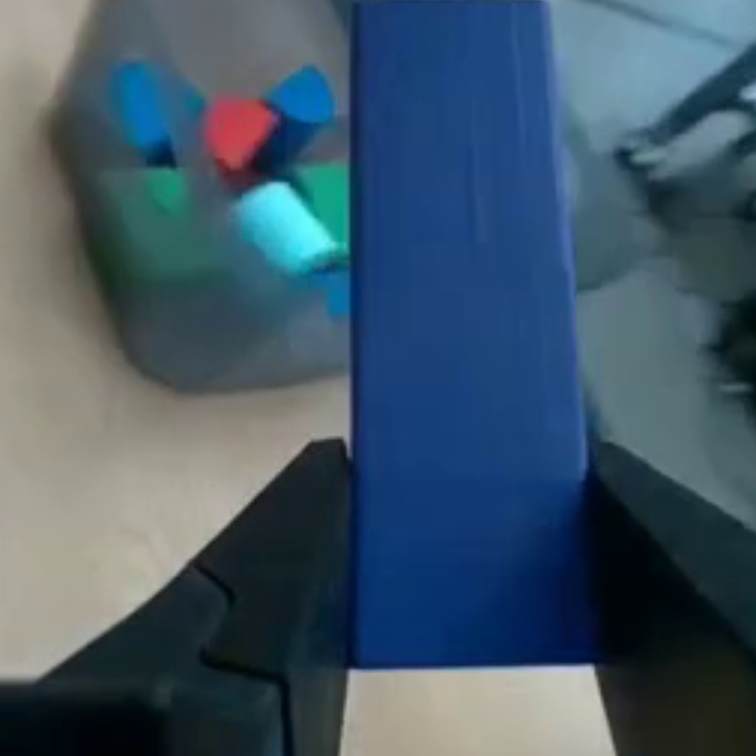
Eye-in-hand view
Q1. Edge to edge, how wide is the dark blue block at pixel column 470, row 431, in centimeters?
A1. It's about 2.3 centimeters across.

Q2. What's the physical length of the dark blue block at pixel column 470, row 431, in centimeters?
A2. I make the dark blue block at pixel column 470, row 431 about 7.5 centimeters.

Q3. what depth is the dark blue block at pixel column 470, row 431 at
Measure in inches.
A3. The camera is 3.9 inches from the dark blue block at pixel column 470, row 431.

